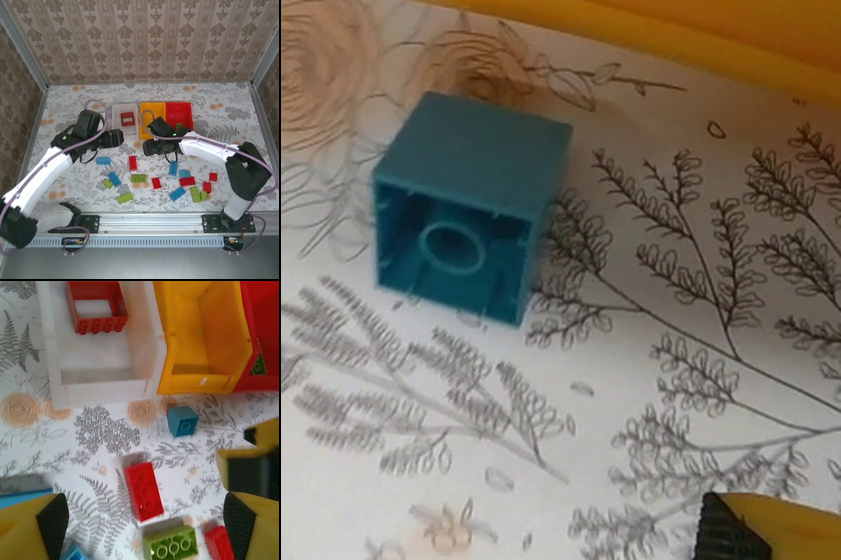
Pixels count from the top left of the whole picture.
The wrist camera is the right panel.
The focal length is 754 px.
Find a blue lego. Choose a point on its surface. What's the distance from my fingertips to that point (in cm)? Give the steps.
Where the fingertips would meet: pixel (465, 532), depth: about 9.3 cm
Blue lego: pixel (470, 208), depth: about 14.2 cm
Forward = object depth - fingertip depth = 14.2 - 9.3 = 4.9 cm
Right of the fingertips: about 0.2 cm
Down from the fingertips: about -4.3 cm
Distance = sqrt(forward^2 + right^2 + down^2) = sqrt(4.9^2 + 0.2^2 + (-4.3)^2) = 6.5 cm
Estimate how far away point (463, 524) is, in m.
0.165
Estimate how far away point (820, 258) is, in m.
0.150
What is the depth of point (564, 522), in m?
0.160
